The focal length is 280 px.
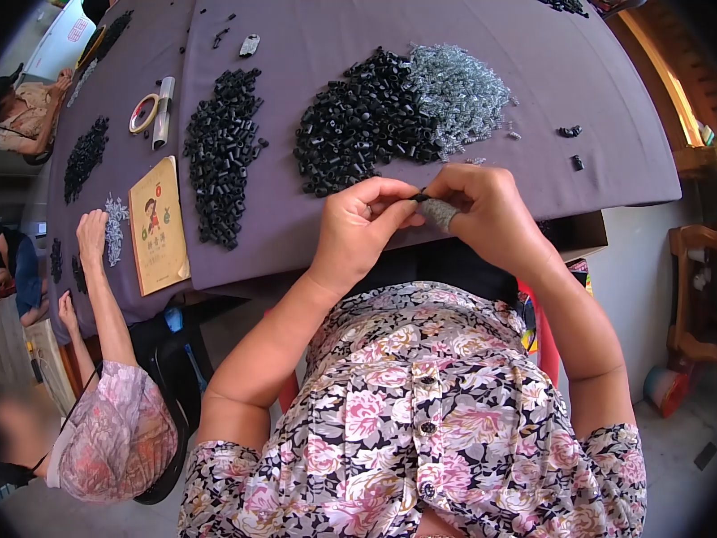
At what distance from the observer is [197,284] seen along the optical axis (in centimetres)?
34.8

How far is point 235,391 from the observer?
265 mm

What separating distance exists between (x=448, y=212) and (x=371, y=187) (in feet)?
0.24

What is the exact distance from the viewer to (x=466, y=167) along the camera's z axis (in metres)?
0.21

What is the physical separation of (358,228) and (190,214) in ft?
0.88

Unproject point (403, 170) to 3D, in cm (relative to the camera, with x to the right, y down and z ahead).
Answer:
(5.2, -11.4, 30.1)

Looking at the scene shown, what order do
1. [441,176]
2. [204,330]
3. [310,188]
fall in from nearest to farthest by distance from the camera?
[441,176] → [310,188] → [204,330]

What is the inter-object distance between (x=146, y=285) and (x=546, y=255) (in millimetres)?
565

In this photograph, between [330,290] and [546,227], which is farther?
[546,227]

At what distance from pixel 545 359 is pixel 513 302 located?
0.346 feet

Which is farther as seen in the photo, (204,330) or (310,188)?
(204,330)

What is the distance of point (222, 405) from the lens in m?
0.25

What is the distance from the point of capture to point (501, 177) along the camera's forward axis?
0.19m

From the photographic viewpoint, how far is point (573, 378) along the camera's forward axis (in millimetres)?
245

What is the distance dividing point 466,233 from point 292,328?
0.615ft

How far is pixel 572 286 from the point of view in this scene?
199 millimetres

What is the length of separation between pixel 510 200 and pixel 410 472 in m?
0.22

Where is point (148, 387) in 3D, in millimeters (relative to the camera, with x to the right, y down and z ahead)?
(-505, 277, 469)

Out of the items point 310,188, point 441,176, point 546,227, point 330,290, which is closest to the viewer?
point 441,176

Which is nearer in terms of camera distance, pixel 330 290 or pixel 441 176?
pixel 441 176

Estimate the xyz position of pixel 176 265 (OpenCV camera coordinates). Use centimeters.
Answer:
(-28.4, -0.9, 36.1)

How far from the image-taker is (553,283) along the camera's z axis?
198 mm

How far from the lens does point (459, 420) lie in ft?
0.55
